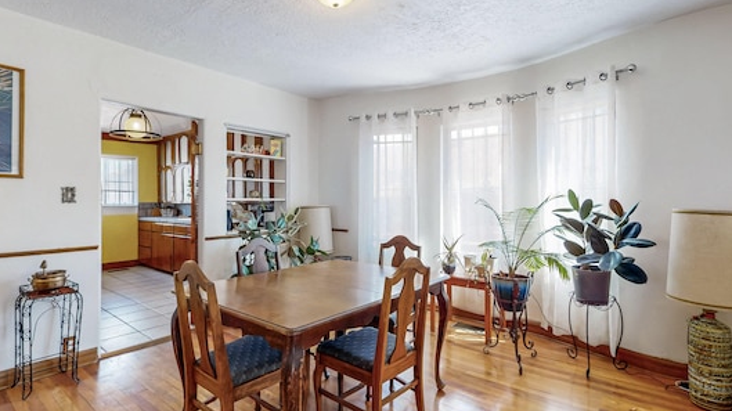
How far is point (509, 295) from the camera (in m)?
3.000
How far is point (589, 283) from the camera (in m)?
2.631
